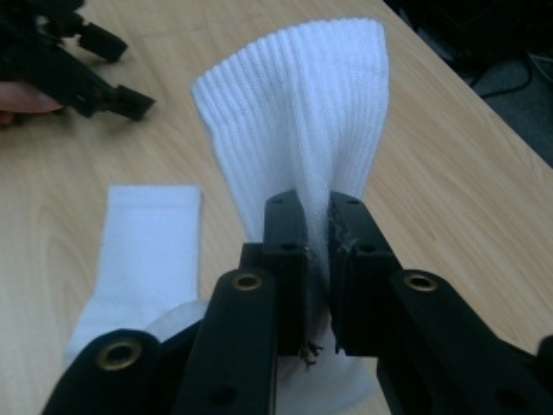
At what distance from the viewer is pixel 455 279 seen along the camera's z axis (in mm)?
320

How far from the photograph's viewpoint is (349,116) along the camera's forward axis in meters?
0.113

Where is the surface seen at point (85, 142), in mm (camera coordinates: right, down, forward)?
(-165, -56, 321)

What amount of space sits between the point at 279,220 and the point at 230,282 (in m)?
0.024

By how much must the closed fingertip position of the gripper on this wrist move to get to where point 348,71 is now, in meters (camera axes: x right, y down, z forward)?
(0.014, -0.050, 0.001)

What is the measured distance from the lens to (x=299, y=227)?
0.088 m

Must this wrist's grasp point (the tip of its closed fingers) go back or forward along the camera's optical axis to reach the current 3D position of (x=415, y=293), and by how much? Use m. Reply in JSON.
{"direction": "back", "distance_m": 0.044}

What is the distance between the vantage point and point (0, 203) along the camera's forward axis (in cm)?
28.0

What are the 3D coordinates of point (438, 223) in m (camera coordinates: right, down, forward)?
(0.150, 0.015, 0.348)

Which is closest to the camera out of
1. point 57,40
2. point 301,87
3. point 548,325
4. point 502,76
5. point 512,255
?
point 301,87

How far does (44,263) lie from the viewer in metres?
0.264

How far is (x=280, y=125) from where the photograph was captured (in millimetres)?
112

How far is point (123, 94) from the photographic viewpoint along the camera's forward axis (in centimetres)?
30.7

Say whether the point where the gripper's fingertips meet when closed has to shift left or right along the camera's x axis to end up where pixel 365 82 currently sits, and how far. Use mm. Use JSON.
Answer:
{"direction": "right", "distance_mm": 19}

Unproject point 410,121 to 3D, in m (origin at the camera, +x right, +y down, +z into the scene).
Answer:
(0.147, -0.094, 0.411)

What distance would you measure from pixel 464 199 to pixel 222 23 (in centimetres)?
33.1

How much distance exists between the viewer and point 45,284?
257 mm

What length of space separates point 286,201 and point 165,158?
25.1 centimetres

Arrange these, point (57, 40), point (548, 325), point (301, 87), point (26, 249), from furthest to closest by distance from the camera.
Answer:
point (548, 325), point (57, 40), point (26, 249), point (301, 87)

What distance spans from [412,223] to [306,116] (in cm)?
26.6

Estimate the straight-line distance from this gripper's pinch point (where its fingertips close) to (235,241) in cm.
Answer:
19.3

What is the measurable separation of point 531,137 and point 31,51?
1711 millimetres

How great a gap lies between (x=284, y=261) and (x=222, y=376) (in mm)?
30

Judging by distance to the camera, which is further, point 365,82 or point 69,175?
point 69,175

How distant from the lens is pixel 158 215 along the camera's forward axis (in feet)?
0.964

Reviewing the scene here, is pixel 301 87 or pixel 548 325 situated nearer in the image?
pixel 301 87
